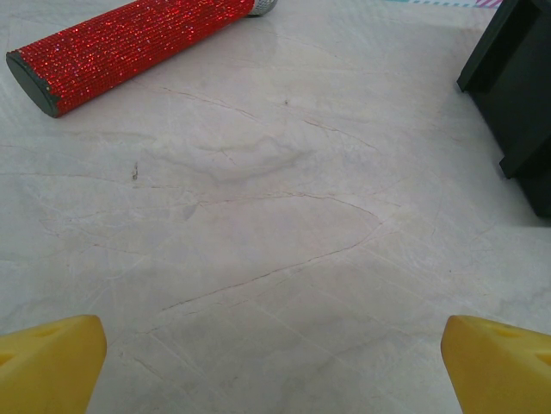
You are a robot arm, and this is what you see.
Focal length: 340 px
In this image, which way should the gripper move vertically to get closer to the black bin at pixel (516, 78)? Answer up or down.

Up

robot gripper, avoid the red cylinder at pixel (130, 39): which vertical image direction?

Down

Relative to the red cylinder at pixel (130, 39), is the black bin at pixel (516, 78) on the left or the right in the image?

Right

